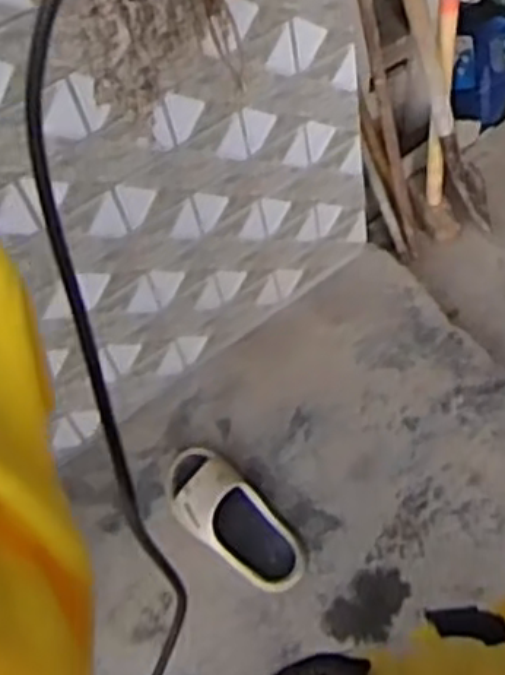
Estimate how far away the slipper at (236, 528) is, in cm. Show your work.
Edge pixels: (173, 459), (297, 583)
Actual span parallel to the image plane: about 27.1 cm
Span in the image = sqrt((297 - 173)^2 + (583 - 459)^2) = 175 px
Focal length: about 970 px
Depth = focal length * actual span / span in the image = 970 * 27.1 / 175 = 150.2 cm
